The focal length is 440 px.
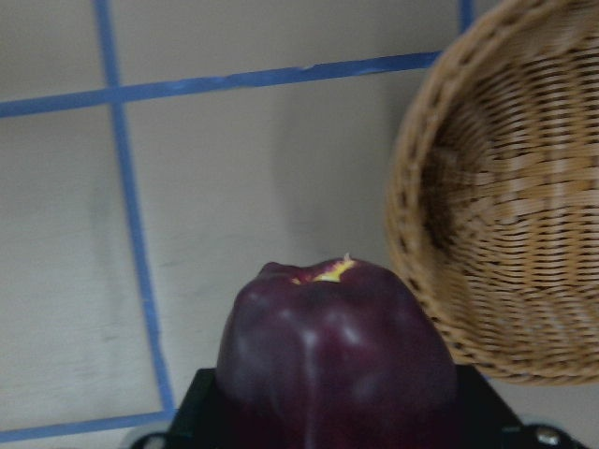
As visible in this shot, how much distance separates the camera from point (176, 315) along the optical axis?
0.32 meters

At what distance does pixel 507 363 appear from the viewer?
0.26 m

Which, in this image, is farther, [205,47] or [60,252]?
[60,252]

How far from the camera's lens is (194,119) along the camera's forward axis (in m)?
0.29

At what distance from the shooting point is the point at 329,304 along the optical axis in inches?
5.37

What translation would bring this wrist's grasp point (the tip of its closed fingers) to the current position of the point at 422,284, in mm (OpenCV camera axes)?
(56, -24, 85)

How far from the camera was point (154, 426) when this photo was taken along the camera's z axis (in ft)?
1.10

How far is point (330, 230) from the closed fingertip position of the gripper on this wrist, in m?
0.16

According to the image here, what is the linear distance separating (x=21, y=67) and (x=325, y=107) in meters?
0.20

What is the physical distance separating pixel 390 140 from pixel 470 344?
140 mm

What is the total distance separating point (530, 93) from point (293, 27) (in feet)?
0.52

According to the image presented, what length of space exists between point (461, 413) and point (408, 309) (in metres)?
0.04

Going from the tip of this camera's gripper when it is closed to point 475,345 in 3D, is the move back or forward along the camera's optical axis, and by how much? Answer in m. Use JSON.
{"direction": "forward", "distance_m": 0.099}

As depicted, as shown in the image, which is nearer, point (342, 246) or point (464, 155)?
point (464, 155)

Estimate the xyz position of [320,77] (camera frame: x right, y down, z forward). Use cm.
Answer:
(1.3, -9.8, 28.8)

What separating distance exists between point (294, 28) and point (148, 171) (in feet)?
0.45

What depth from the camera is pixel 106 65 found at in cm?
28.1

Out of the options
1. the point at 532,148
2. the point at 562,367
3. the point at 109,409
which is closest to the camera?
the point at 562,367

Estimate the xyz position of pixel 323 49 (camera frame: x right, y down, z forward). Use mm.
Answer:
(14, -115, 285)

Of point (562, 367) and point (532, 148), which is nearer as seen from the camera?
point (562, 367)

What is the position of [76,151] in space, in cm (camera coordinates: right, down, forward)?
(-15.1, -4.9, 29.2)

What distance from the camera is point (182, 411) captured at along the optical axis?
12.1cm

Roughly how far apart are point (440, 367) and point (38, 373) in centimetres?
31.1

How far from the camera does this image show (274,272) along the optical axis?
0.16 m

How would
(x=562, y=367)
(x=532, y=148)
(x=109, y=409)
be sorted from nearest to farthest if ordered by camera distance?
(x=562, y=367), (x=532, y=148), (x=109, y=409)

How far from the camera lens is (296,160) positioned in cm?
29.9

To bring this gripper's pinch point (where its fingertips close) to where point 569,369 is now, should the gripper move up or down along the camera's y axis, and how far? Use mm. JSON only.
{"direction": "down", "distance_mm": 32}
